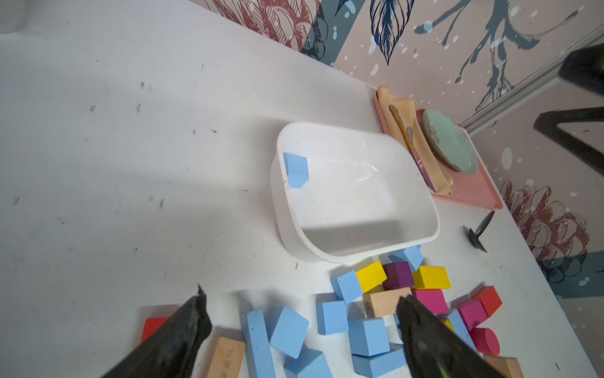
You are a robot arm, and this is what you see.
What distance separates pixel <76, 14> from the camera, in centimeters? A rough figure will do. about 27 cm
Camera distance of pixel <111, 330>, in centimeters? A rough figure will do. about 16 cm
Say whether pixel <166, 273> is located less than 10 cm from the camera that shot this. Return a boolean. false
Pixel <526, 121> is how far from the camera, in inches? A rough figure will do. about 25 in
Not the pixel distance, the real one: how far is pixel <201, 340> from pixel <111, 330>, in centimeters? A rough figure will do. about 13 cm
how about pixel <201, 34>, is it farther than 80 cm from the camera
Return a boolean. false
